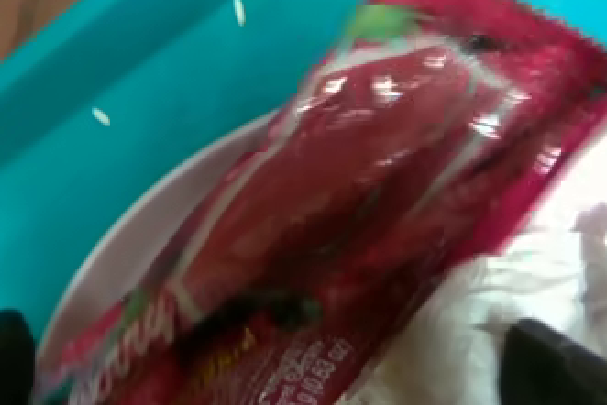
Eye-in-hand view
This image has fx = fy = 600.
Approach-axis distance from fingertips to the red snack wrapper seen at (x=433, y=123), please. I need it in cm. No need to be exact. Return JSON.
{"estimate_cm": 1}

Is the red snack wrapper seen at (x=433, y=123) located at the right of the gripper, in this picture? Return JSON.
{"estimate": true}

